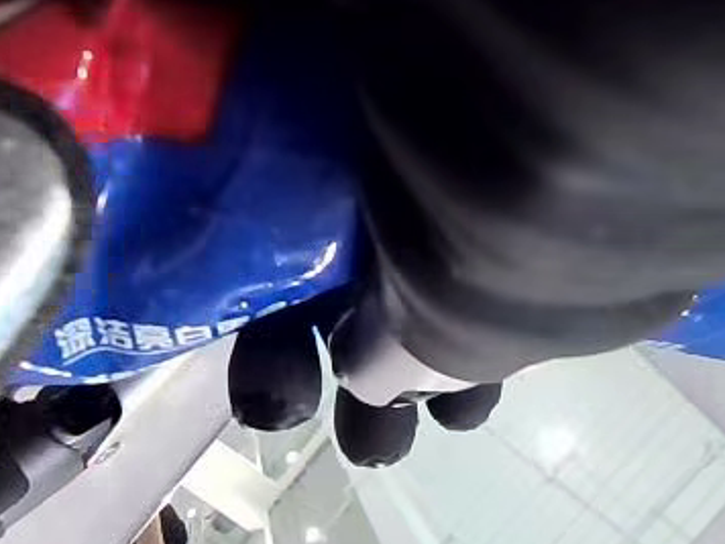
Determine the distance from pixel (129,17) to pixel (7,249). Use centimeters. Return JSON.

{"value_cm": 3.3}

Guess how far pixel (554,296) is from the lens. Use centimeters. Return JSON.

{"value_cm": 7.5}

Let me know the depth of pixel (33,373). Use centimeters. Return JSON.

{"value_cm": 8.7}

